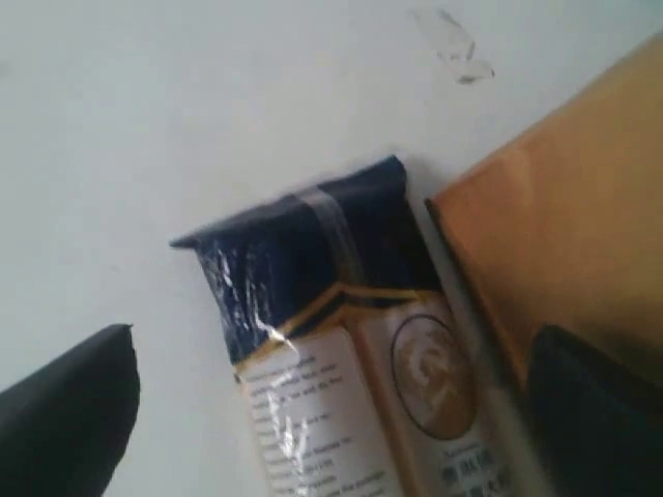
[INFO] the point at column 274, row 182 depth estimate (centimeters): 23.4
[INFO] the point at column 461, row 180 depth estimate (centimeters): 18.1
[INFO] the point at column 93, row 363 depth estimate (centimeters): 9.8
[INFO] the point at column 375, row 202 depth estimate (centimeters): 19.9
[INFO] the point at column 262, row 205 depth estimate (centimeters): 22.5
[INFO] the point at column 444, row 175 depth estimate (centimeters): 24.4
